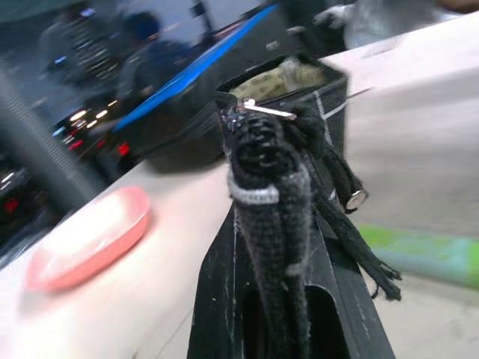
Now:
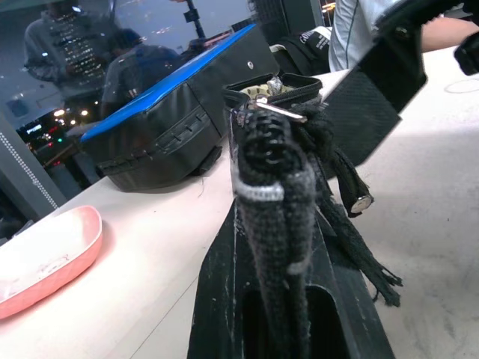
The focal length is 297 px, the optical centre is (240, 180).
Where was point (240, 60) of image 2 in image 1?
[260, 43]
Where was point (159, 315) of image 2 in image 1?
hidden
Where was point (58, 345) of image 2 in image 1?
[124, 305]
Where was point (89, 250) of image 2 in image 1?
[135, 227]
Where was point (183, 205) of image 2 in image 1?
[219, 181]
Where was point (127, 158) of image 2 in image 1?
[161, 142]
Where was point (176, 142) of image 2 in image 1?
[208, 122]
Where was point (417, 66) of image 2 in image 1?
moved
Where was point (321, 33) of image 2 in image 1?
[333, 13]
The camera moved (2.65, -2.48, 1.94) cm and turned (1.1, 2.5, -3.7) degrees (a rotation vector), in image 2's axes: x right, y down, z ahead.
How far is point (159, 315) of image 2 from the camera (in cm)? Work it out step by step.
Same point in image 1: hidden, so can't triangulate
Estimated depth ≈ 22.7 cm
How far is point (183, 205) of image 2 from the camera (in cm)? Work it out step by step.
Same point in image 1: (219, 181)
Lens distortion: small
Corrected for the turn = (219, 181) rotated by (-1.1, -2.5, 3.7) degrees = (206, 185)
Shift in x = 206 − 183 = 23 px
Pixels from centre = 206 − 240 = -34 px
Depth = (focal length × move right − pixels from centre × move ahead) / shift = (297 × 2.65 − (-34) × 1.94) / 23 = (787.05 − (-65.96)) / 23 = 853.01 / 23 = 37.1 cm
